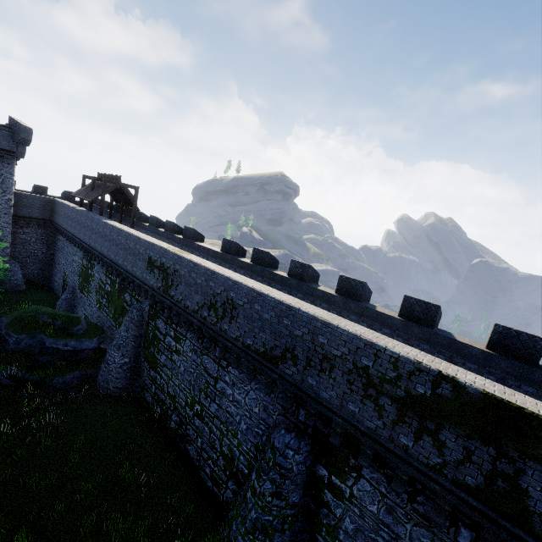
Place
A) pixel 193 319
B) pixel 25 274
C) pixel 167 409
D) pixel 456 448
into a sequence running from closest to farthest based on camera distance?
pixel 456 448 < pixel 193 319 < pixel 167 409 < pixel 25 274

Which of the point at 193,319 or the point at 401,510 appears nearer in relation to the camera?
the point at 401,510

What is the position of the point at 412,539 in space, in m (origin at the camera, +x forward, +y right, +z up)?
(7.45, 3.90, -7.39)

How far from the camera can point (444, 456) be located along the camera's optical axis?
21.6 feet

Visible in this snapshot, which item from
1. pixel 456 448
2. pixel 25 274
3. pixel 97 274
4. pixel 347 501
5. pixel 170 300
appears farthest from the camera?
pixel 25 274

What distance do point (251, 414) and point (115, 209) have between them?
94.2ft

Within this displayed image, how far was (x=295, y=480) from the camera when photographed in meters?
9.18

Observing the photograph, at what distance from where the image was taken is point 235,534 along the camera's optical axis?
9.47 meters

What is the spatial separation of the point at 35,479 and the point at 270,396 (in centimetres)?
1096

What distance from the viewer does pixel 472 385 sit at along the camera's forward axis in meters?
6.29

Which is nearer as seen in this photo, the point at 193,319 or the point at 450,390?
the point at 450,390

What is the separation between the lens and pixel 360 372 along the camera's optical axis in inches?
314

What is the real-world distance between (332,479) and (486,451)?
4975mm

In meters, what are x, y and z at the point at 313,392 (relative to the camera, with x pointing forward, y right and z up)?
(8.95, 1.41, -4.01)

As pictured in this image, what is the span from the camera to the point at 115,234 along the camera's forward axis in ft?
65.1

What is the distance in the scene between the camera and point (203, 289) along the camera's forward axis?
12.9 metres

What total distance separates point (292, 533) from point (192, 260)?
11529 mm

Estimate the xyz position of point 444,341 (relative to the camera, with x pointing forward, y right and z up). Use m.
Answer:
(10.02, 6.40, -2.61)

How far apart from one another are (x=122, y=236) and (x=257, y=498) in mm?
17290

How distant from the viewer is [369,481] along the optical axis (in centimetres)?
823

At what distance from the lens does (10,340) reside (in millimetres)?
17656

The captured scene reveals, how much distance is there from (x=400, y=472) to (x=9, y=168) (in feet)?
127

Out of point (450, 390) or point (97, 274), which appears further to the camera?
point (97, 274)
